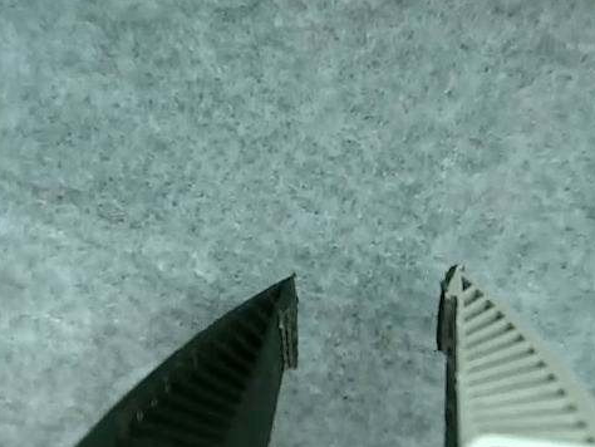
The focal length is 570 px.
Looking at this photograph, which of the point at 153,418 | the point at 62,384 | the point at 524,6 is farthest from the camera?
the point at 62,384

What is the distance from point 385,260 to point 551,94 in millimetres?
54

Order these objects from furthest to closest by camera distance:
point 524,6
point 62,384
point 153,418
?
point 62,384
point 524,6
point 153,418

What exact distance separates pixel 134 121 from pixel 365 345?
7.7cm

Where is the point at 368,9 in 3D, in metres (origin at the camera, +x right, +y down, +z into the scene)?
(0.016, -0.047, 0.123)

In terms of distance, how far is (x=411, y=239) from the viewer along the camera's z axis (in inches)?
5.32

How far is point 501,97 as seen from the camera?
0.416 ft

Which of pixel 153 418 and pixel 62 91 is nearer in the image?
pixel 153 418

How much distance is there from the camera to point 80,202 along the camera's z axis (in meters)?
0.135

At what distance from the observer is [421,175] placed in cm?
13.1

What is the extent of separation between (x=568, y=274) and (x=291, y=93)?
80 mm

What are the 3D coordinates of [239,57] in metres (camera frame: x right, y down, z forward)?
(-0.013, -0.037, 0.126)

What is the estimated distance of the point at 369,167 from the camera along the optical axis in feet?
0.431

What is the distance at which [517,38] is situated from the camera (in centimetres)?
12.4

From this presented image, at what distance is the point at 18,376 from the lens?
0.480 ft

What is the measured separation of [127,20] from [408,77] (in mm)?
63

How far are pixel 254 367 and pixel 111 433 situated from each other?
26mm

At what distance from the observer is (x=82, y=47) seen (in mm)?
127

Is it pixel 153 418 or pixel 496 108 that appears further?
pixel 496 108

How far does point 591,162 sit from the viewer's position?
0.130m

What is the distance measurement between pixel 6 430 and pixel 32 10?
0.103m

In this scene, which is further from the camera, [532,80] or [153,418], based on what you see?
[532,80]

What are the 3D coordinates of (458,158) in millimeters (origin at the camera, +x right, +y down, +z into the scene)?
(38, -15, 130)
